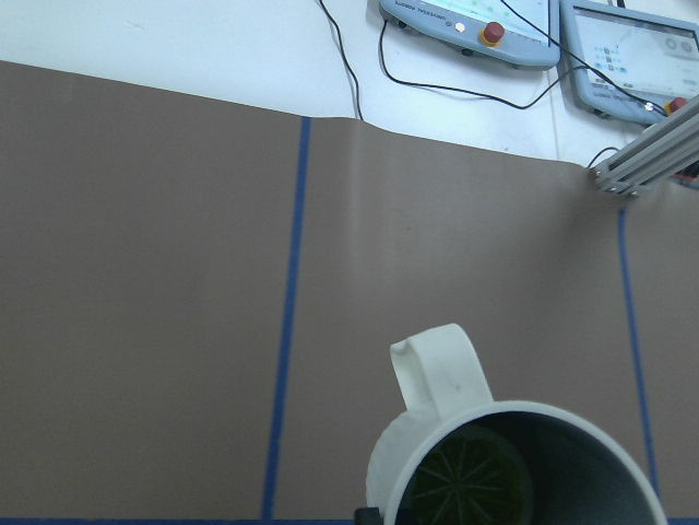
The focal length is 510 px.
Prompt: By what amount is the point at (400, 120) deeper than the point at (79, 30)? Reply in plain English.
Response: The point at (400, 120) is 0.123 m farther back.

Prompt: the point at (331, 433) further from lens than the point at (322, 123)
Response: No.

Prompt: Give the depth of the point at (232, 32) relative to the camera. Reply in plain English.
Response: Depth: 0.663 m.

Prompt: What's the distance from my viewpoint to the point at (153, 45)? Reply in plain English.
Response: The depth is 0.617 m.

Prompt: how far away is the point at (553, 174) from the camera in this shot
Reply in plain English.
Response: It's about 0.634 m away.

